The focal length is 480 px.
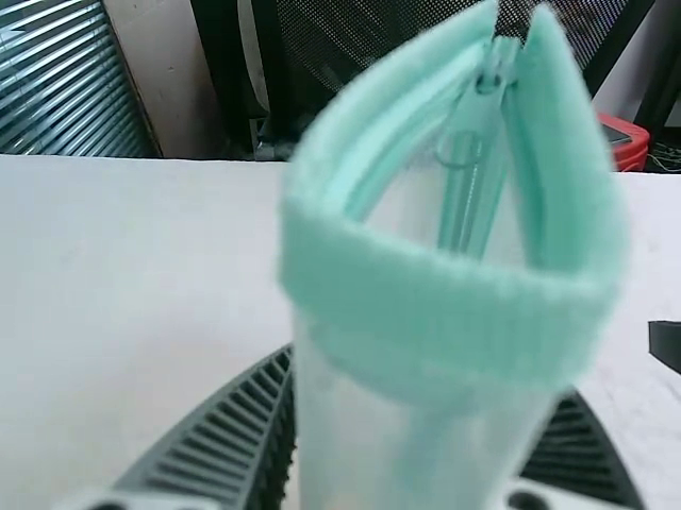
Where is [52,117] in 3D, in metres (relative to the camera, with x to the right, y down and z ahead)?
(-0.507, -0.246, 0.847)

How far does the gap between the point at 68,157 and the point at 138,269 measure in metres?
0.219

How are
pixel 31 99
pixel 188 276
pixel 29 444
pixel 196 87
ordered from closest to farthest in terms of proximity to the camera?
pixel 29 444, pixel 188 276, pixel 31 99, pixel 196 87

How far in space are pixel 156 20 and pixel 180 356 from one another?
0.996 meters

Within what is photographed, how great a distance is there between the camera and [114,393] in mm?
276

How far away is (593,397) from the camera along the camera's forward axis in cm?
27.7

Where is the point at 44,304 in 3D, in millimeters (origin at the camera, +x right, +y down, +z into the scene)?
(-205, 33, 333)

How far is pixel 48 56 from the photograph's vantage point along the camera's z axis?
822 mm

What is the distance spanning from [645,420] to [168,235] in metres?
0.353

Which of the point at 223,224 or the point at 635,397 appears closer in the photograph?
the point at 635,397

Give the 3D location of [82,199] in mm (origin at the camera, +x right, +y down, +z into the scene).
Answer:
(-234, -52, 438)

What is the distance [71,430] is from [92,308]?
0.096 meters

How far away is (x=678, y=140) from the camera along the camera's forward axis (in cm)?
164.8

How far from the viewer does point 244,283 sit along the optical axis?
35.1 centimetres

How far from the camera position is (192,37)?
1.226m

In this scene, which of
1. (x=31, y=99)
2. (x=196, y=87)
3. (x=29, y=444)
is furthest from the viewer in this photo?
(x=196, y=87)

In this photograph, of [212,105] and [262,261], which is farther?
[212,105]

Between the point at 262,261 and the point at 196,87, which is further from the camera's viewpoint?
the point at 196,87

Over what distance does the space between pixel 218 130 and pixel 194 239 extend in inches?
44.49

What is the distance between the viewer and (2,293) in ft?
1.117

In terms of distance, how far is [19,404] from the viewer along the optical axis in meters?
0.270

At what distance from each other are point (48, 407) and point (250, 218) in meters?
0.205

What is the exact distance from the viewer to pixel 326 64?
0.592 m
